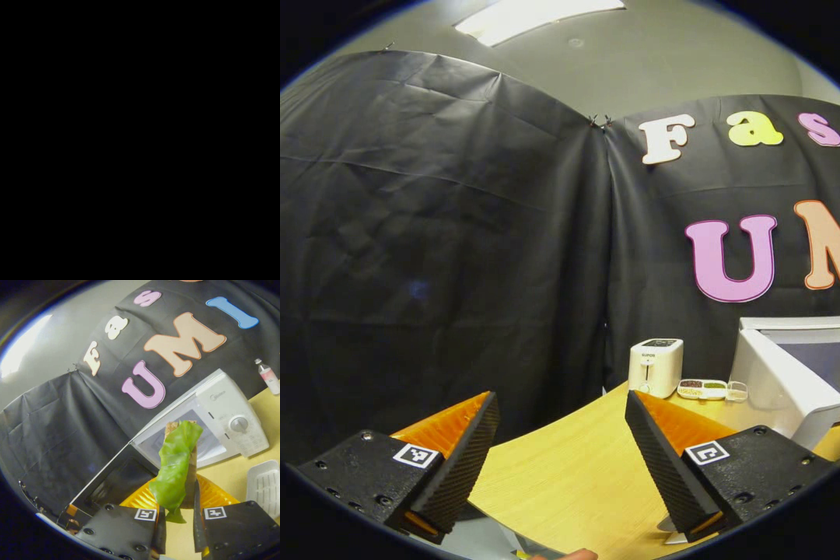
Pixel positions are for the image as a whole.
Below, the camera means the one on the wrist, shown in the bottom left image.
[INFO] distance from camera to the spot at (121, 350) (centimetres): 71.9
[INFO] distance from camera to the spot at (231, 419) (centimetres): 20.7
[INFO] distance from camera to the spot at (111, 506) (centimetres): 6.8
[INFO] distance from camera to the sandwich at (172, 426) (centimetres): 14.0
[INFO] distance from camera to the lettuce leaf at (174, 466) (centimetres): 9.5
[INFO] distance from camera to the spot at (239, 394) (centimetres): 18.3
